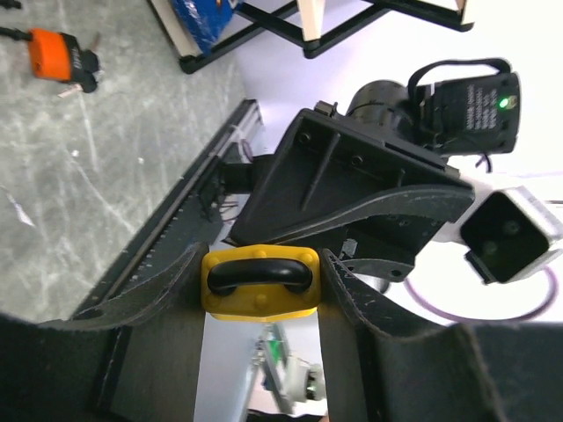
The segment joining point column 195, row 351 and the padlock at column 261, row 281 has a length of 3.1 centimeters.
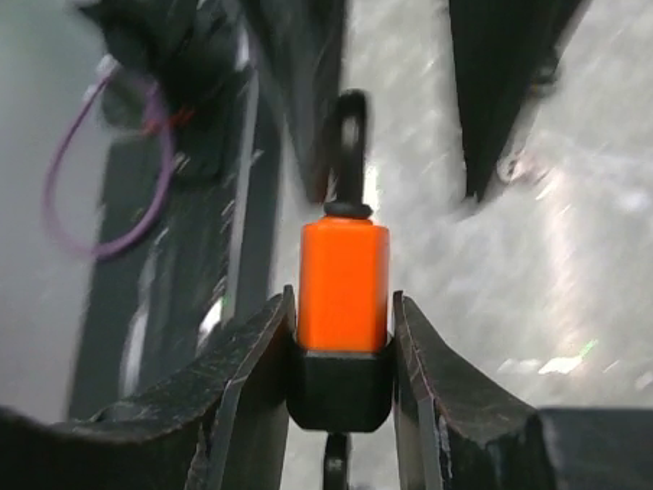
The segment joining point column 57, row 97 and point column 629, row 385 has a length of 55.2 centimeters.
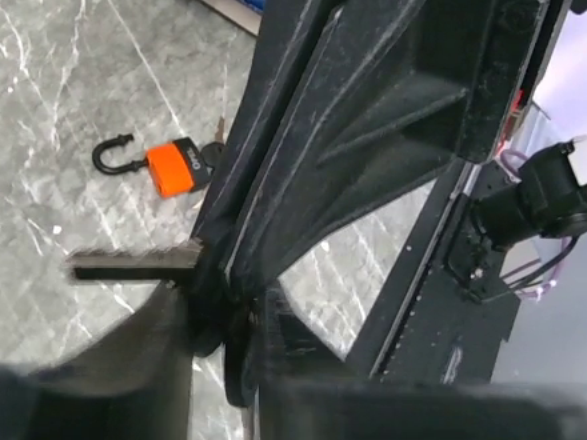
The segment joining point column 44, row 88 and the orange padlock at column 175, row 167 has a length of 12.4 centimeters.
